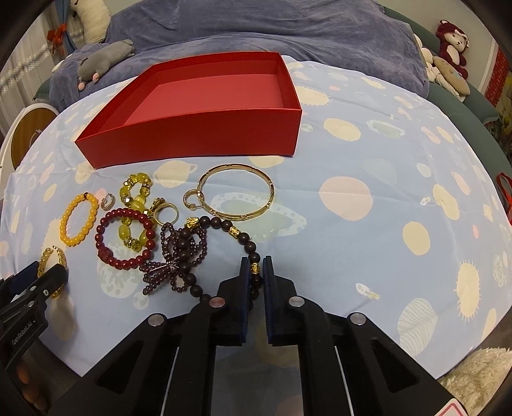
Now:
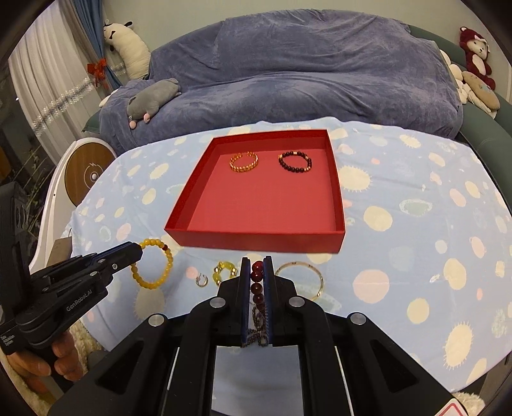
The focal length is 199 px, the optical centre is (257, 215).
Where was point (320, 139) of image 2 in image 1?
[271, 63]
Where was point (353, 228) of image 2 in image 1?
[311, 133]
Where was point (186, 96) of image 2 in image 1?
[138, 55]
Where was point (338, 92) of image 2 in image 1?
[297, 49]
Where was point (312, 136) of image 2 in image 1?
[261, 59]
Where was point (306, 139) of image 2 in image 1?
[255, 63]
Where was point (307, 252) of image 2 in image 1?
[248, 154]
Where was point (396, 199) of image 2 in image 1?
[362, 118]
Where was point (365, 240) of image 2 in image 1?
[328, 146]
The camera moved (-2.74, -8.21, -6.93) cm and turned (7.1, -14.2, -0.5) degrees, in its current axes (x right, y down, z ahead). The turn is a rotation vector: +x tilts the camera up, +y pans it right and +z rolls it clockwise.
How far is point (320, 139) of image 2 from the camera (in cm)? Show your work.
Match in image 1: (271, 63)
Lens distortion: too large to triangulate
Depth by eye ≈ 36.0 cm
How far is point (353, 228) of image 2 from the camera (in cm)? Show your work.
Match in image 1: (311, 133)
Lens distortion: too large to triangulate
Depth by eye ≈ 25.6 cm
